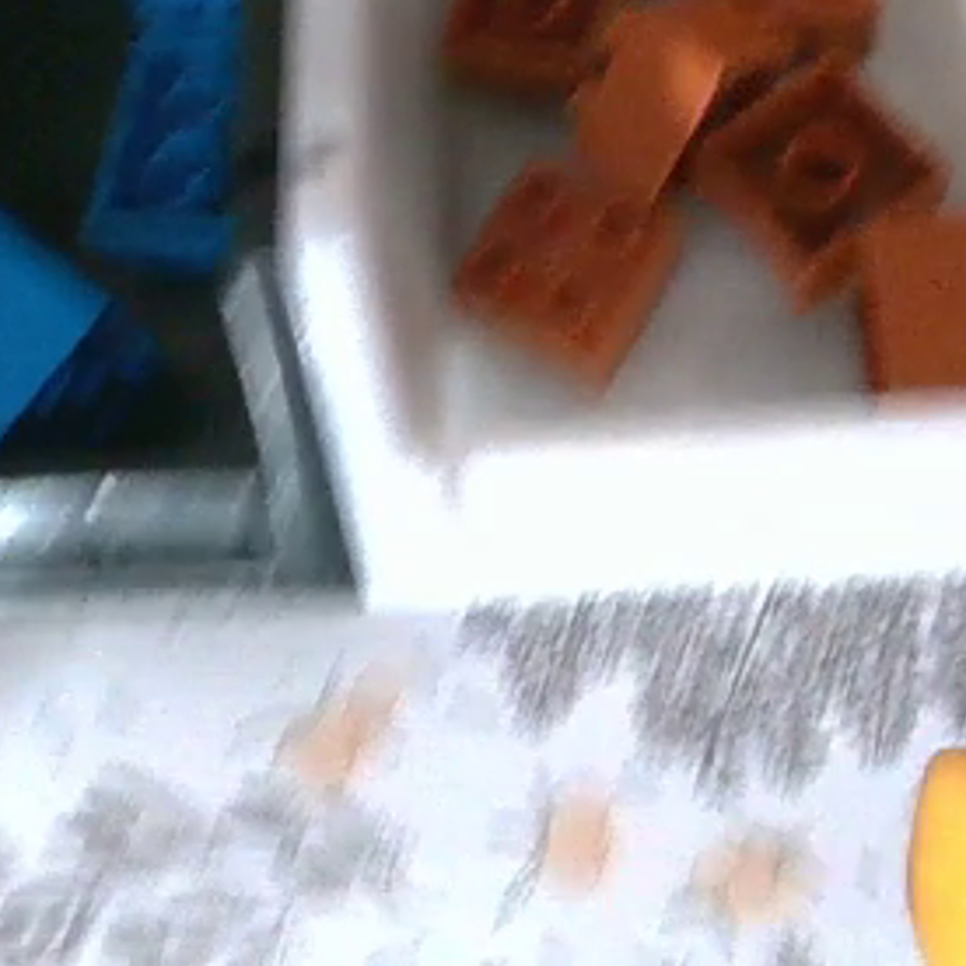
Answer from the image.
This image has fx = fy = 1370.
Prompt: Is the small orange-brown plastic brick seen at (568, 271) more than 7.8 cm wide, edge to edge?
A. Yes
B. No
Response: B

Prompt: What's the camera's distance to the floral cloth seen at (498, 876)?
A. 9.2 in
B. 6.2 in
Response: A

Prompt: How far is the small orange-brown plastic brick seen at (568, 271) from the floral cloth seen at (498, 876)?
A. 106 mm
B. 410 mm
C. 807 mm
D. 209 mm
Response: A

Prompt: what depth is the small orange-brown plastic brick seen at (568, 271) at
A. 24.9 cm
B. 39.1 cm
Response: A

